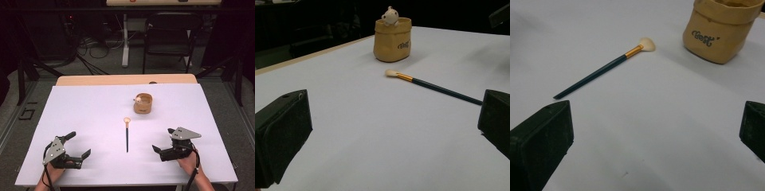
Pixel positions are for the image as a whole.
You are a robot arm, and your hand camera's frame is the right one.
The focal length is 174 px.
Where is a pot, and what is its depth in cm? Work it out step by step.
Pixel: (722, 32)
Edges: (691, 15), (747, 34)
Size in pixels = √((747 - 691)² + (34 - 15)²) = 59 px
Actual size ≈ 7.4 cm
Distance = focal length × actual size / size in pixels = 174 × 7.4 / 59 = 21.8 cm
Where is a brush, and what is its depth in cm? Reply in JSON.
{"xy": [600, 72], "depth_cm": 22.4}
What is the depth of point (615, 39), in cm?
28.8
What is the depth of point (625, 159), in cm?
15.0
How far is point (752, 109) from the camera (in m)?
0.08
